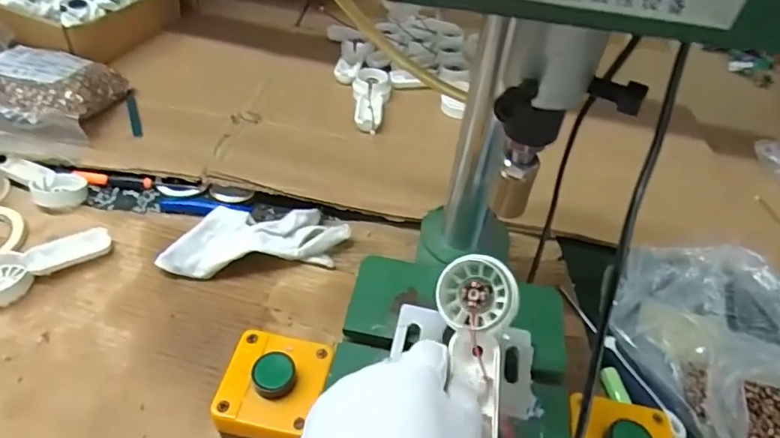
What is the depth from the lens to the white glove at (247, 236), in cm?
49.3
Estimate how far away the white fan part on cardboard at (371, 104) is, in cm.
66.1
